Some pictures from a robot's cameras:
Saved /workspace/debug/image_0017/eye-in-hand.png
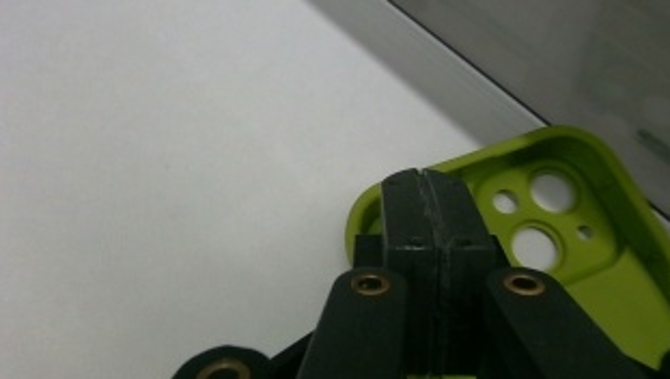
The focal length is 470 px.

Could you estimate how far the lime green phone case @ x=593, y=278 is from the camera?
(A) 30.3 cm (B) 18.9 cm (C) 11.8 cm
(C)
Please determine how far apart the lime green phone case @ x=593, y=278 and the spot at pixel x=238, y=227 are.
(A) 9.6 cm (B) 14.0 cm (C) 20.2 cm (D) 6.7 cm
(A)
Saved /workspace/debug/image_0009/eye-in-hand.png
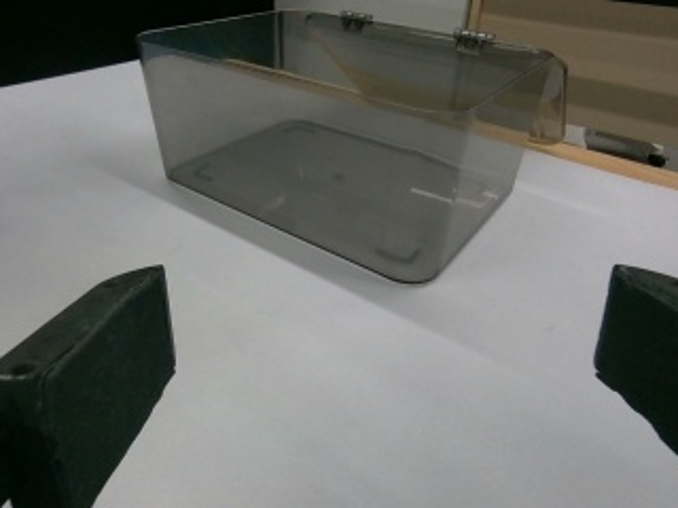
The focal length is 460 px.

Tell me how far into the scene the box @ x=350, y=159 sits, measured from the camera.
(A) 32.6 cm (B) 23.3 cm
(B)
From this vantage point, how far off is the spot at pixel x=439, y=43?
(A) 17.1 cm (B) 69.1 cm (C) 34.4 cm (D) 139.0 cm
(C)
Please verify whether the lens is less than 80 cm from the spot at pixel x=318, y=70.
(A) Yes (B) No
(A)
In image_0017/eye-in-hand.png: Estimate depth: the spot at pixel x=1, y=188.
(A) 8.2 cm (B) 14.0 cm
(B)
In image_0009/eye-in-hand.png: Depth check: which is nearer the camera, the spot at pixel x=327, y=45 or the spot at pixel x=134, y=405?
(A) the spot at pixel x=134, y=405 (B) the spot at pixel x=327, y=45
(A)
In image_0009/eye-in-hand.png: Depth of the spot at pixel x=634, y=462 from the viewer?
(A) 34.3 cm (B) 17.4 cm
(B)
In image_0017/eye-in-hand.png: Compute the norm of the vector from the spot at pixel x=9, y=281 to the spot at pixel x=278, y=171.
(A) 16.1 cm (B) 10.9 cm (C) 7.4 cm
(C)
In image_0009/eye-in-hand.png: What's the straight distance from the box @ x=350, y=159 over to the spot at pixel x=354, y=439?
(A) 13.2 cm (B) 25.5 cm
(A)
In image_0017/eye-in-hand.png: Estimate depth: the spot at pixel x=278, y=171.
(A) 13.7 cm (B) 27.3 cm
(A)
